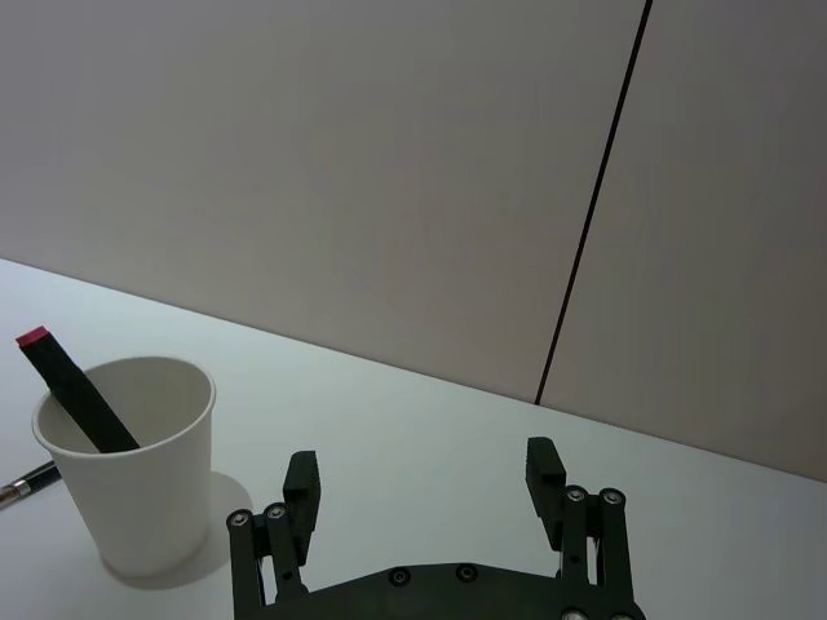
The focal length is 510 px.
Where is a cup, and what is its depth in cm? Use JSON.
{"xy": [131, 472], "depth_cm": 25.1}
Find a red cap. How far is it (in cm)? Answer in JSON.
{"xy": [32, 336], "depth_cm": 26.6}
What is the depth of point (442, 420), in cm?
46.6
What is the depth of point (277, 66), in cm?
42.8
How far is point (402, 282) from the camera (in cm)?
48.5
